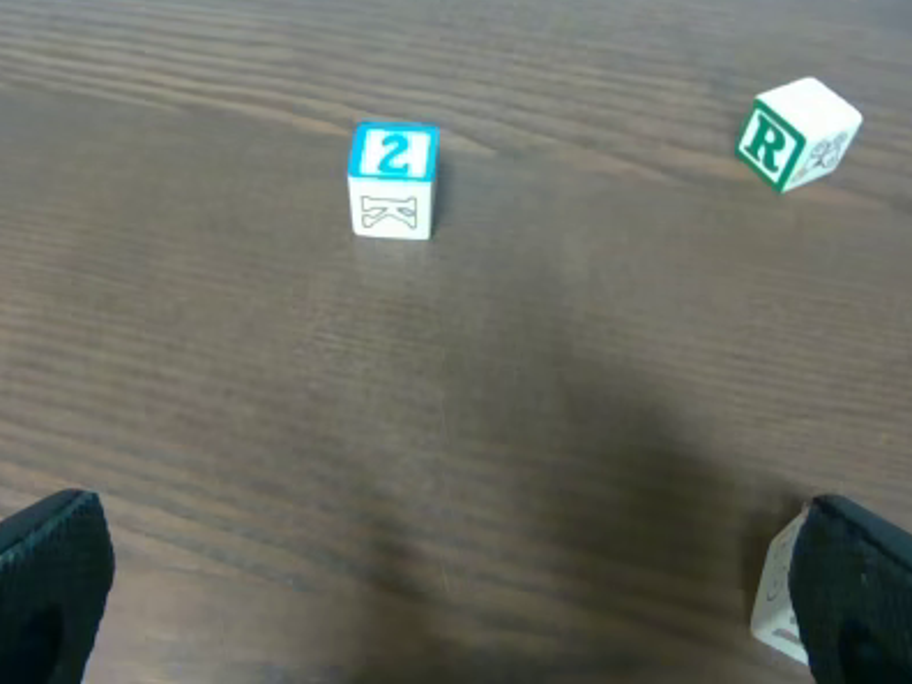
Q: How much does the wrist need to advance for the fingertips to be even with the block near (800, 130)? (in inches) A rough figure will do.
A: Still 8 inches.
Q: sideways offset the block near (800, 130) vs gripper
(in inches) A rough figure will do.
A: I'd say 5 inches to the right.
